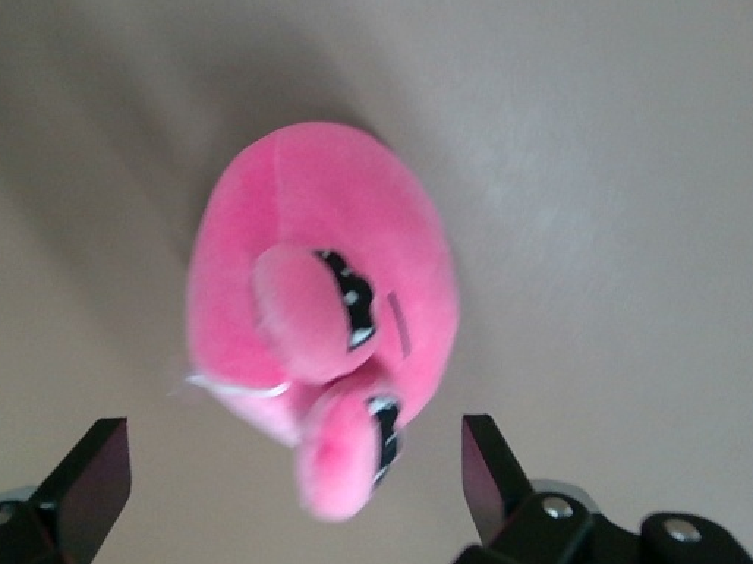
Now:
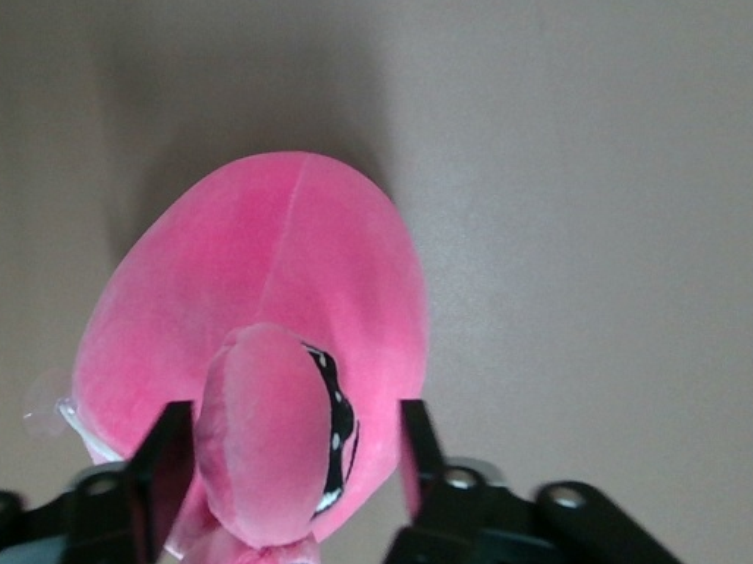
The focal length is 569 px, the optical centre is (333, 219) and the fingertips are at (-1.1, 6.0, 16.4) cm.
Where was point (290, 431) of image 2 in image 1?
[302, 295]
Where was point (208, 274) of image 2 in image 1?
[239, 241]
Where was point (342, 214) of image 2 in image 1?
[317, 157]
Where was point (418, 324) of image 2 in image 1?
[410, 207]
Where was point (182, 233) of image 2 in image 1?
[215, 224]
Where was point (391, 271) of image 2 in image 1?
[370, 179]
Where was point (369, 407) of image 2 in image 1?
[396, 280]
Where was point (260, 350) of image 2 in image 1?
[271, 260]
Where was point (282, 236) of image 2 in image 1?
[278, 192]
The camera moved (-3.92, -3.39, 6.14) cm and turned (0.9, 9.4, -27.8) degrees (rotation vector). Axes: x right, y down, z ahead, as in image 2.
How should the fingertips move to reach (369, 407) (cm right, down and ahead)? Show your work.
In image 1: (396, 280)
Lens distortion: small
Without the rotation = (396, 280) rotated by (-0.9, -9.4, 27.8) degrees = (268, 289)
Parallax in y = 289 - 407 = -118 px
Pixels from centre = 289 - 219 = 70 px
Depth = (focal length * move down - pixels from centre * move ahead) / parallax = (569 * (-3.39) - 70 * 6.14) / (-118) = (-1928.91 - 429.8) / (-118) = -2358.71 / (-118) = 20.0 cm
Right of the camera = (x - centre x) * depth / focal length = (369 - 333) * 20.0 / 569 = 1.3 cm
Down from the camera = (y - centre y) * depth / focal length = (407 - 219) * 20.0 / 569 = 6.6 cm
From the fingertips = (right, down, depth) - fingertips = (1.3, 6.6, 20.0) - (-1.1, 6.0, 16.4) = (2.4, 0.6, 3.6) cm
Between the fingers? no
